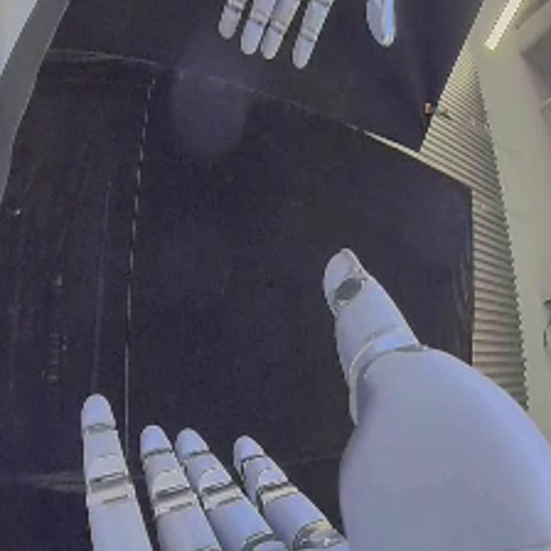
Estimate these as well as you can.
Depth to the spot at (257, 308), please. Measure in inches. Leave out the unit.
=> 25.6
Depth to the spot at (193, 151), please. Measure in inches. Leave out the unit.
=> 26.6
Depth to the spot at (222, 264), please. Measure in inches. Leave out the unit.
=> 25.5
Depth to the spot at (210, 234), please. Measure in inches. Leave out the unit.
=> 25.7
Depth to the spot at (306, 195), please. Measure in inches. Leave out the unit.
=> 29.1
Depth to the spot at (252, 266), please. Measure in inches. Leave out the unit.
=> 26.1
